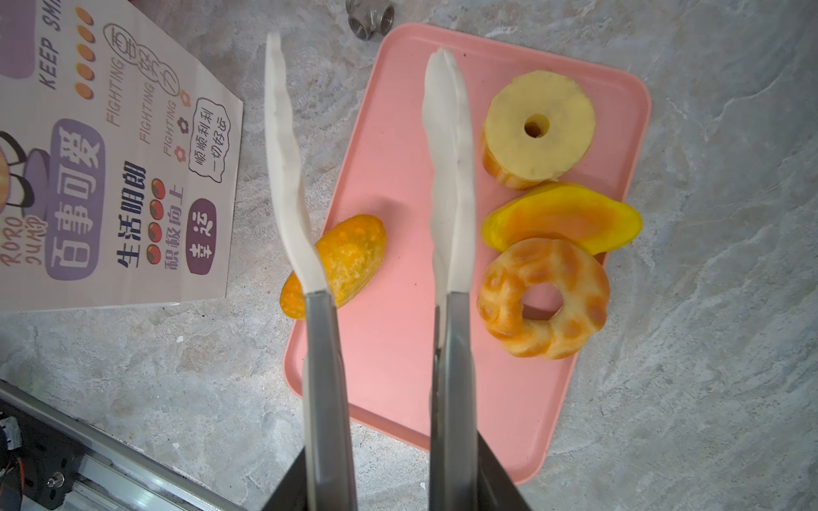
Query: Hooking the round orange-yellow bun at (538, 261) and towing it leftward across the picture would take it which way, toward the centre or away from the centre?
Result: toward the centre
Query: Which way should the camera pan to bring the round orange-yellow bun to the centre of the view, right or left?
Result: right
